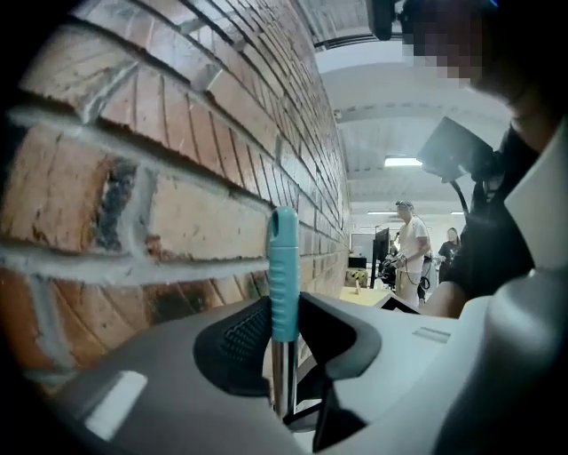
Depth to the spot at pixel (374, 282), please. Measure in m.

About 2.528 metres

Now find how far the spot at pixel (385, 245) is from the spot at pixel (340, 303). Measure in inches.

About 121.7 inches

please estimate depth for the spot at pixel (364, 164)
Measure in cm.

About 237.0 centimetres

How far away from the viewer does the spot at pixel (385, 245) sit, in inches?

About 92.4 inches

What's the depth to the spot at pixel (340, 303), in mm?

About 77 millimetres

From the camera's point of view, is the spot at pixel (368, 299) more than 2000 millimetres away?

No

